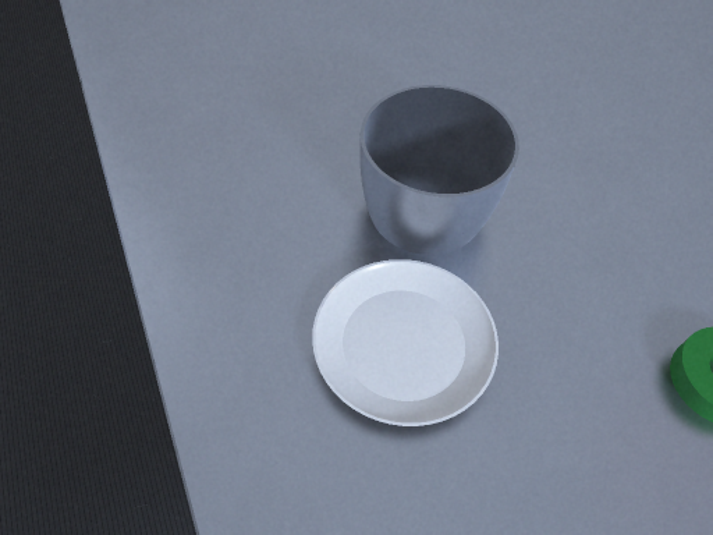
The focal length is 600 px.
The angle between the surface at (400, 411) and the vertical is 63 degrees.
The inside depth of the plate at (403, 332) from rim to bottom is 0.01 m.
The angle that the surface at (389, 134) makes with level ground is 84 degrees.
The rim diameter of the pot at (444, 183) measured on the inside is 0.11 m.
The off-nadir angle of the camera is 34 degrees.
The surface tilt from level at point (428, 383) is 0 degrees.
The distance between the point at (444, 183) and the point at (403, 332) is 0.16 m.
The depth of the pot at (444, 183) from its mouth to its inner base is 0.08 m.
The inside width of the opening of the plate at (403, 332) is 0.13 m.
